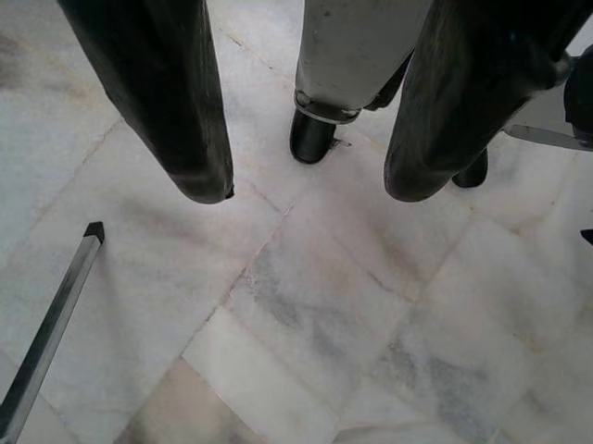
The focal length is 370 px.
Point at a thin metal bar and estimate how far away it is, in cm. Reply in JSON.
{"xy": [21, 395], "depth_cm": 37.6}
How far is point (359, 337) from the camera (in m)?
0.641
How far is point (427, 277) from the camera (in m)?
0.643
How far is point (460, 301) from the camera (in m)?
0.647
